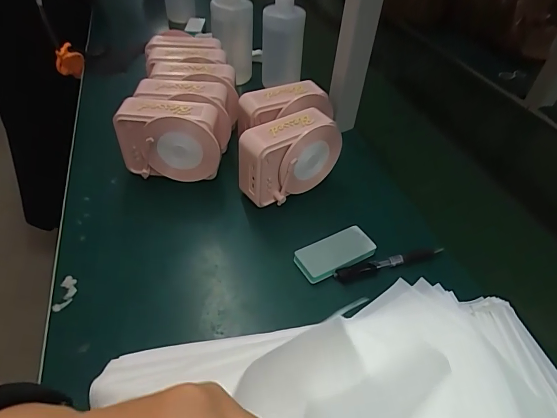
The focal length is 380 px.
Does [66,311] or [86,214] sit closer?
[66,311]

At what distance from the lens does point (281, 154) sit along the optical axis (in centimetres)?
45.1

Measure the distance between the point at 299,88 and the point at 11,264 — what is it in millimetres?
2192

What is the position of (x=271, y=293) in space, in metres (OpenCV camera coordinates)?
(-0.007, 0.092, 0.412)

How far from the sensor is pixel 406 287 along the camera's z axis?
348 mm

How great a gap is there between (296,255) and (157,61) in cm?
38.1

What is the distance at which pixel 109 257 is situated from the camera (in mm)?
447

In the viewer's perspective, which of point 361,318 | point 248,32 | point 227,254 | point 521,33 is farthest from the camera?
point 521,33

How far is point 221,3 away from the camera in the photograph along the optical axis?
2.165 ft

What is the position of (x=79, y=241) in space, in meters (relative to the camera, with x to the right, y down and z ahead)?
(-0.236, 0.038, 0.450)

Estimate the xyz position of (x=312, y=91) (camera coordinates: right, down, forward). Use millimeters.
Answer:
(48, -166, 533)

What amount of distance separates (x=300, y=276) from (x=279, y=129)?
0.179 m

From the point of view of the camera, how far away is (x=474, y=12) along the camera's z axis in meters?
1.045

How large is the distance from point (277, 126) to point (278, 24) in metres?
0.283

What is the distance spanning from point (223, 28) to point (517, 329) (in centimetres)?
67.2

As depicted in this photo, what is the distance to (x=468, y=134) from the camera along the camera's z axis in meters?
1.030

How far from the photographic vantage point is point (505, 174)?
32.02 inches

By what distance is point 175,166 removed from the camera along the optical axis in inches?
20.09

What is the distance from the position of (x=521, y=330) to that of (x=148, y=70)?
596mm

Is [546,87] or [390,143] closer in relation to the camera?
[390,143]

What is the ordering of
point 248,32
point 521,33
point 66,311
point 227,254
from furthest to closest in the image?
point 521,33, point 248,32, point 227,254, point 66,311

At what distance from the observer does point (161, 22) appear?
108.5 centimetres

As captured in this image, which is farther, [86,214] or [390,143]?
[390,143]
